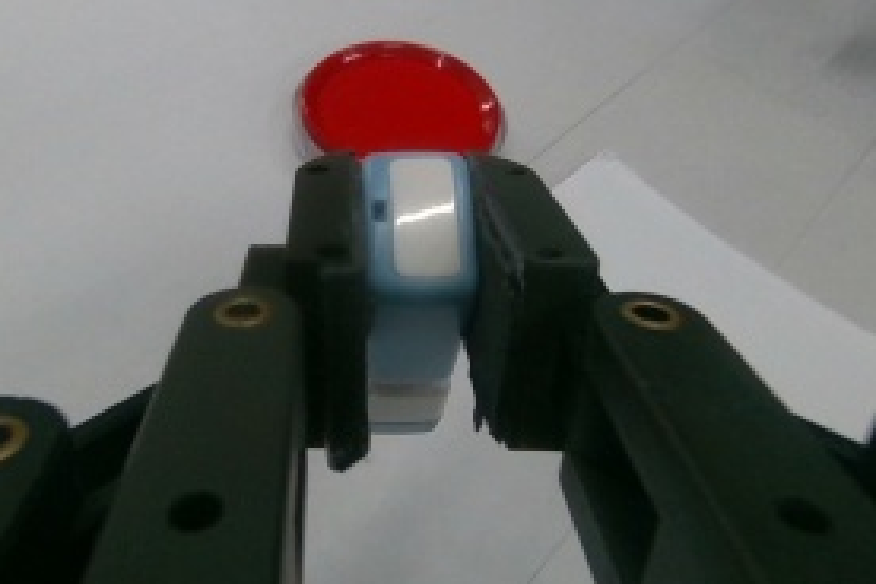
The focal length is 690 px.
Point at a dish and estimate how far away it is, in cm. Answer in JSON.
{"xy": [398, 99], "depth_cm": 26.0}
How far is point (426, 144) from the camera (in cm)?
24.6
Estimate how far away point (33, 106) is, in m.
0.26
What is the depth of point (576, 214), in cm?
24.8
